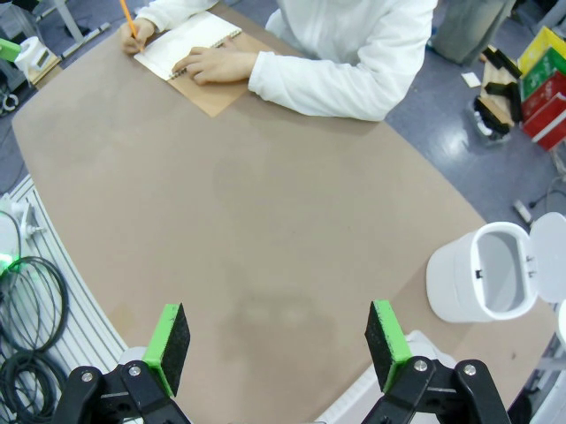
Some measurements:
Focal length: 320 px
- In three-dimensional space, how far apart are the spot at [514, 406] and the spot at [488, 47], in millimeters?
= 2439
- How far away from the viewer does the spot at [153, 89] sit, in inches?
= 22.7
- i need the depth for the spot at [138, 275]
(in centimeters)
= 47.0
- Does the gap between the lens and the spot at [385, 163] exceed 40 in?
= no
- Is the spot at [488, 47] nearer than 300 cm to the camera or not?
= yes
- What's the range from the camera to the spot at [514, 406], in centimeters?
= 104.5
